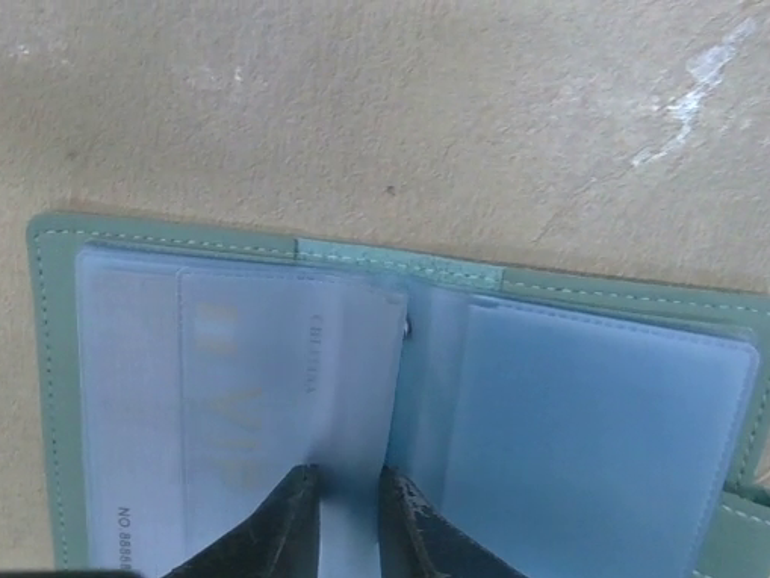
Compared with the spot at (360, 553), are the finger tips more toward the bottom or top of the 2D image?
The finger tips are closer to the top edge than the spot at (360, 553).

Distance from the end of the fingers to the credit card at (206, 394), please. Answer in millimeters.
About 39 millimetres from the credit card at (206, 394).

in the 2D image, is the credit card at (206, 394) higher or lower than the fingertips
In the 2D image, the credit card at (206, 394) appears higher than the fingertips.

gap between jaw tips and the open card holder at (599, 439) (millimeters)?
approx 56 millimetres

